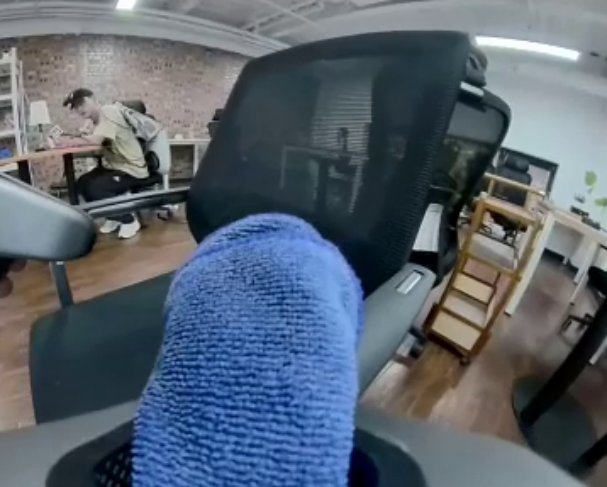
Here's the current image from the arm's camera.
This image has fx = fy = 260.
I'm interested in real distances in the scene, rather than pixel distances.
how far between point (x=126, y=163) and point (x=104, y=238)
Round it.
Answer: approx 65cm
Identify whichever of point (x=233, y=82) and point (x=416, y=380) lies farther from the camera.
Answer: Point (x=233, y=82).
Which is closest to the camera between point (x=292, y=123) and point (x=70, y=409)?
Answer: Going with point (x=70, y=409).
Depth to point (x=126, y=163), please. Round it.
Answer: Looks like 171cm.
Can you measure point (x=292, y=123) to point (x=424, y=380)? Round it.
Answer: Somewhere around 106cm.
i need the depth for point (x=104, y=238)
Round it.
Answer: Looks like 167cm.
